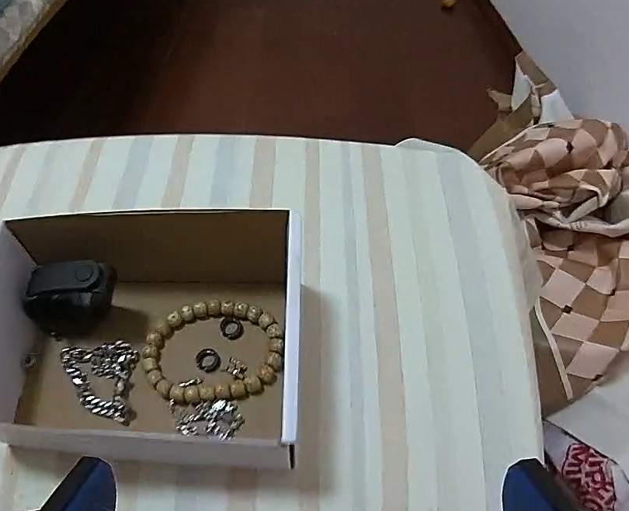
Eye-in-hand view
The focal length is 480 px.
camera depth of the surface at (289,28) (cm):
133.2
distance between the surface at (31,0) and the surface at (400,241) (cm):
76.6
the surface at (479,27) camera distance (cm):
141.3
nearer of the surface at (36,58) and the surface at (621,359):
surface at (621,359)
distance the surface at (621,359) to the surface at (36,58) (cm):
169.6
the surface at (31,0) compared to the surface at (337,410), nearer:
surface at (337,410)
